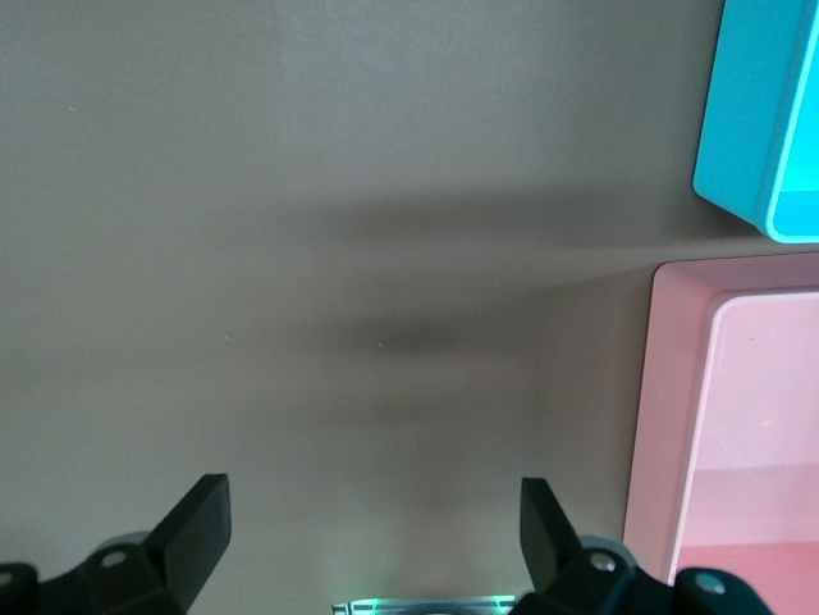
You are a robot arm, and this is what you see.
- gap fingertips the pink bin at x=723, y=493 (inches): 17.4
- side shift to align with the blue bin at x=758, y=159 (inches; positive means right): 8.2
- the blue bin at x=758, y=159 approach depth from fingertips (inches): 5.1
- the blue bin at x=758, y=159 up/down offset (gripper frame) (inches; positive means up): 5.1
